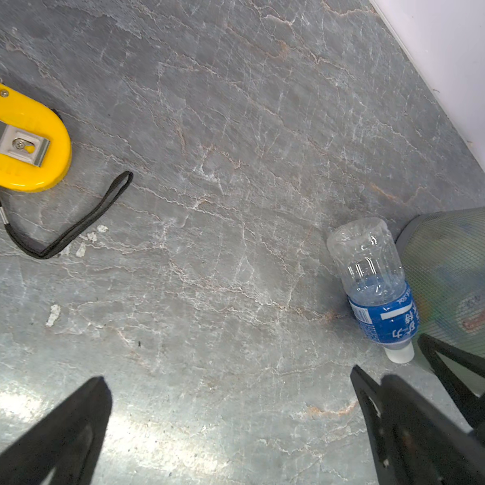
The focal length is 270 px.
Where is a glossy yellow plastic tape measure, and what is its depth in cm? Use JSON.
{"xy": [25, 162], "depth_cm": 17.5}
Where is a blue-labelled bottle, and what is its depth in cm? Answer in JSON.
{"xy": [361, 248], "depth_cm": 27.3}
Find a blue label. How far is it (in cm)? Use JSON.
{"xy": [389, 322], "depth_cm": 28.6}
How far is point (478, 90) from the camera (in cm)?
41.8
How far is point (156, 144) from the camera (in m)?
0.236
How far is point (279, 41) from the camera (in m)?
0.293
